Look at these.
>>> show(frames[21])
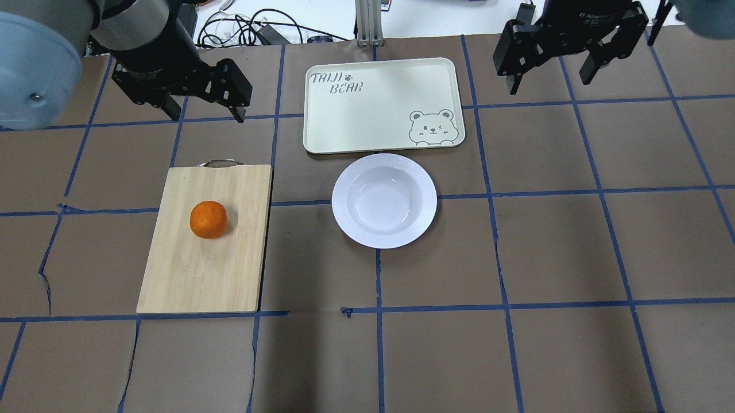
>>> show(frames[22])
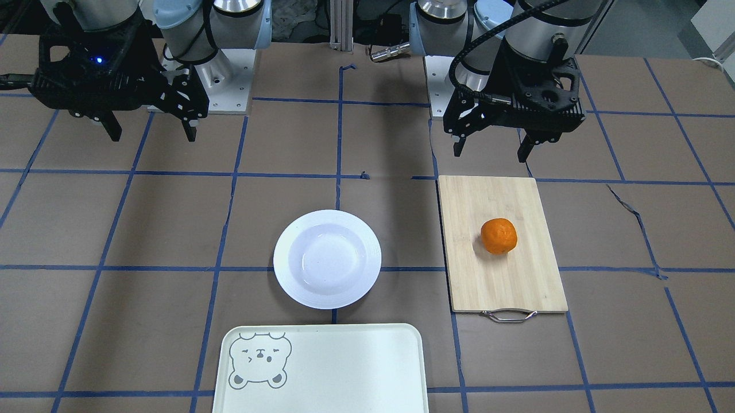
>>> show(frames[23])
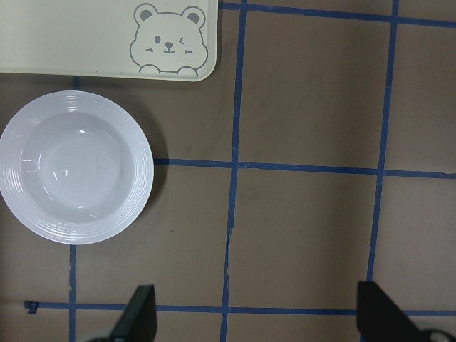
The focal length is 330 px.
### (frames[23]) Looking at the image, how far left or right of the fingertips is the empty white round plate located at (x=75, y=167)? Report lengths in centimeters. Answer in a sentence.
The lateral move that lines the hand up with the empty white round plate located at (x=75, y=167) is 24.6 centimeters to the left.

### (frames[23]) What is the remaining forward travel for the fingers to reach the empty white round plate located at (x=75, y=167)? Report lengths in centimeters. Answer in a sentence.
The empty white round plate located at (x=75, y=167) lies ahead of the gripper tips, along the gripper axis, by 34.2 centimeters.

